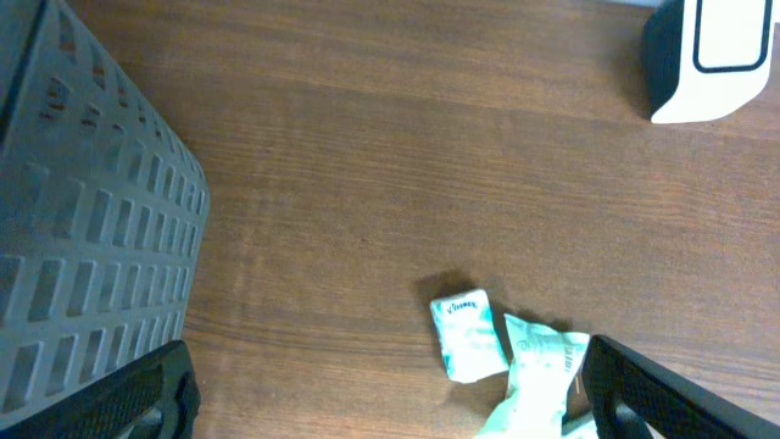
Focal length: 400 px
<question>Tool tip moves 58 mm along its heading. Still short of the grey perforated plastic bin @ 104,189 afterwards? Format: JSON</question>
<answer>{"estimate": true}</answer>
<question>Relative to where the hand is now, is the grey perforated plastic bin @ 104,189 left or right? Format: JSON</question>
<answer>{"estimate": "left"}</answer>
